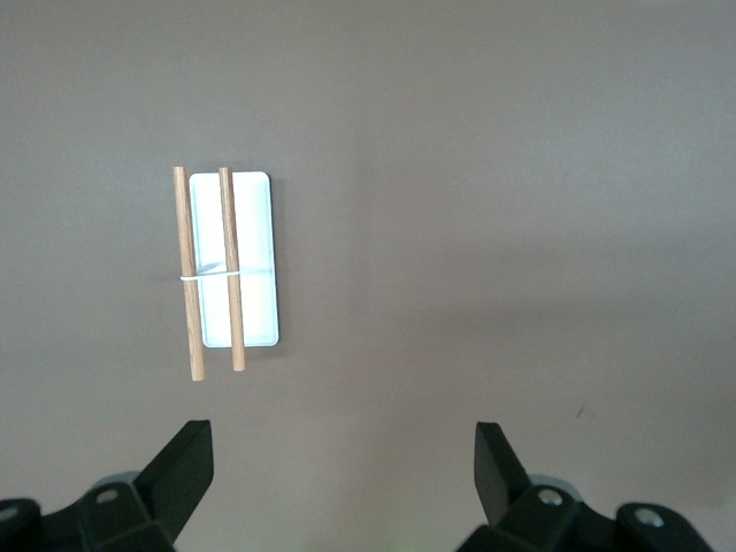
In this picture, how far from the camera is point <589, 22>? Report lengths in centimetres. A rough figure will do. It's roughly 59 cm from the lens.
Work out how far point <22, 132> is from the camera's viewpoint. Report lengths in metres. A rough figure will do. Close to 0.58 m.
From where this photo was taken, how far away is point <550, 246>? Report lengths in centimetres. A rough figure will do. 63 cm.
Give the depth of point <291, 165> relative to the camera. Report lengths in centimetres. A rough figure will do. Roughly 60 cm from the viewpoint.
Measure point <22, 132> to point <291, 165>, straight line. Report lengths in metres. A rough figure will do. Roughly 0.36 m in a straight line.
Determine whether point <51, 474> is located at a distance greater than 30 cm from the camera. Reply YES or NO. YES
